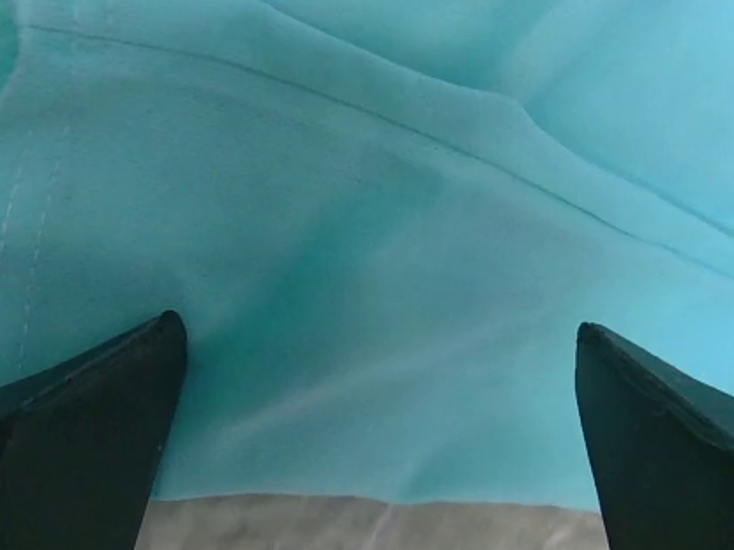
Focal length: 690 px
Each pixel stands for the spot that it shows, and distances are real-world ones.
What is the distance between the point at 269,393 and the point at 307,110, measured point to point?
approximately 6.7cm
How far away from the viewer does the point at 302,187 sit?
approximately 15.0cm
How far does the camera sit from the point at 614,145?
approximately 18.2cm
